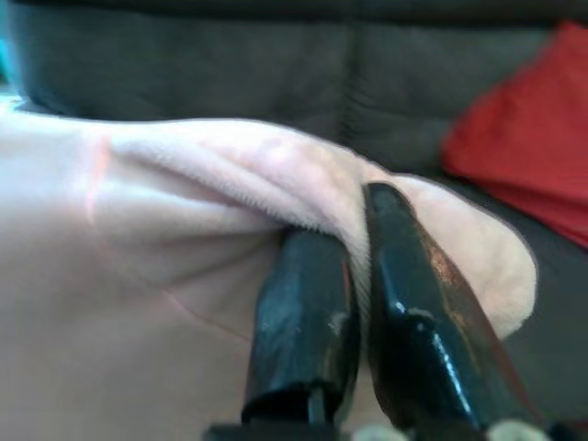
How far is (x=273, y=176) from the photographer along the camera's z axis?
7.5 centimetres

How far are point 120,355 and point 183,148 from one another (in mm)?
56

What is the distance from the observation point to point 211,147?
0.08m

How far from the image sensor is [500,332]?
0.09m

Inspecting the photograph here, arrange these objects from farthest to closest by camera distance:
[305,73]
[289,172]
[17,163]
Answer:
1. [305,73]
2. [17,163]
3. [289,172]

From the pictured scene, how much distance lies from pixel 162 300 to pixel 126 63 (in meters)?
0.76

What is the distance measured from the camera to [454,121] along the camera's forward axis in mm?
819

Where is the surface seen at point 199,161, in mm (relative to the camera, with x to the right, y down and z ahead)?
(-20, -11, 79)

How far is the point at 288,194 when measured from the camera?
0.07 meters

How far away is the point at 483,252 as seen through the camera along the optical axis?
84 mm

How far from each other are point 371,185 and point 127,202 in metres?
0.06

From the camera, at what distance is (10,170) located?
100mm

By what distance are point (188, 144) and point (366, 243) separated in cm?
4.5

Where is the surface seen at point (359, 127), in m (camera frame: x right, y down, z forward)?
(0.148, -0.194, 0.822)

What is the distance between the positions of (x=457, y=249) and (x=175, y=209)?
63 millimetres

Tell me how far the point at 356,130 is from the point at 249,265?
0.78m

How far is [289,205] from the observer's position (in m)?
0.07

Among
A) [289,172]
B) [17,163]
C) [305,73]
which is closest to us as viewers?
[289,172]

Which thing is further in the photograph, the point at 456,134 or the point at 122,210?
the point at 456,134

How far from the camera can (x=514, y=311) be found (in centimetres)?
8.7

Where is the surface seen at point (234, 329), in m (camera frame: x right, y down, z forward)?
(-0.015, 0.029, 0.091)

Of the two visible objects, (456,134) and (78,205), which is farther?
(456,134)

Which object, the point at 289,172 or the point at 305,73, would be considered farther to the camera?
the point at 305,73
